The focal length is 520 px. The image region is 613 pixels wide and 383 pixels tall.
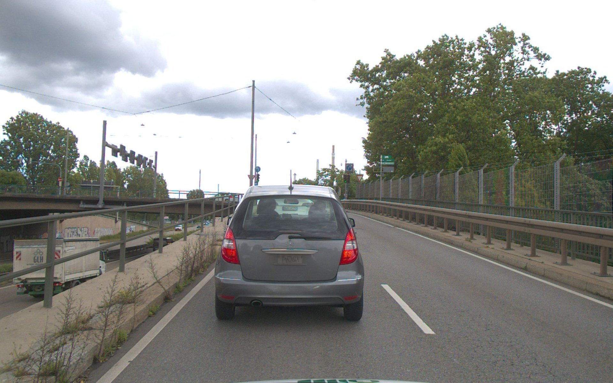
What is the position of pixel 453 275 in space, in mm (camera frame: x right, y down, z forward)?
(2655, 1555, 9670)

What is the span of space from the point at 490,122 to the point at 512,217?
26192 mm

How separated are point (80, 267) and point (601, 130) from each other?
51.2 m

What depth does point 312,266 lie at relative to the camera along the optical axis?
18.9 ft

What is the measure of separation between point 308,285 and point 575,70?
6315 cm

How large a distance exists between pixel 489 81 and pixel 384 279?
33.4 m

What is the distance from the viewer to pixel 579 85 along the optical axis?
190 feet

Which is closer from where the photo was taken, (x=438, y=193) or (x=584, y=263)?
(x=584, y=263)

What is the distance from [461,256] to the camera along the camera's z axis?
12469mm

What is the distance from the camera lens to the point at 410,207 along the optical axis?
77.1 feet

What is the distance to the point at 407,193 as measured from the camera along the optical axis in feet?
93.1

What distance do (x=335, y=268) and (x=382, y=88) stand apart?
40.6 meters

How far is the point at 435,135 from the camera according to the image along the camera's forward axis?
32865 millimetres

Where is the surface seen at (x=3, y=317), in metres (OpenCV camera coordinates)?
(-13.80, 5.49, 23.06)

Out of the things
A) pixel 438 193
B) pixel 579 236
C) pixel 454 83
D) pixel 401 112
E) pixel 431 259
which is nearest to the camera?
pixel 579 236

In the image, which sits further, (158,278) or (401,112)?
(401,112)

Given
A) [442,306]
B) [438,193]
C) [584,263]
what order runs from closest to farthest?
[442,306] → [584,263] → [438,193]

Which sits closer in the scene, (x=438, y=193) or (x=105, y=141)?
(x=438, y=193)

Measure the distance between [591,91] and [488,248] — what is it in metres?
54.5

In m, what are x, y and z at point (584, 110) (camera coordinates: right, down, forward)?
(29.50, -8.00, 55.74)

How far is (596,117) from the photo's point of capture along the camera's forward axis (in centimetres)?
5479

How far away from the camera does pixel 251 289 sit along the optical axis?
5616mm

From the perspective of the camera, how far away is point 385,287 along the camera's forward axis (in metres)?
8.33
